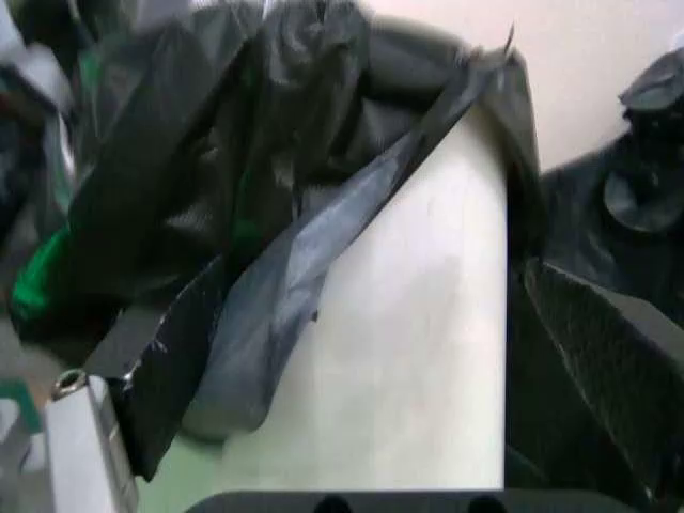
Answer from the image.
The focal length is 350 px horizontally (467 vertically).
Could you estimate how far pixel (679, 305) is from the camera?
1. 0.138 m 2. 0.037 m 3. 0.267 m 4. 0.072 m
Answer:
3
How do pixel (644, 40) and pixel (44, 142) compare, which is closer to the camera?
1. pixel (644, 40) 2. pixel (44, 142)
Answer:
1
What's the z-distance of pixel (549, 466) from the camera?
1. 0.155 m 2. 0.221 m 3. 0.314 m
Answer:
3
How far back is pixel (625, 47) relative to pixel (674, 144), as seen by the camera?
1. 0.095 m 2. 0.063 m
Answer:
2
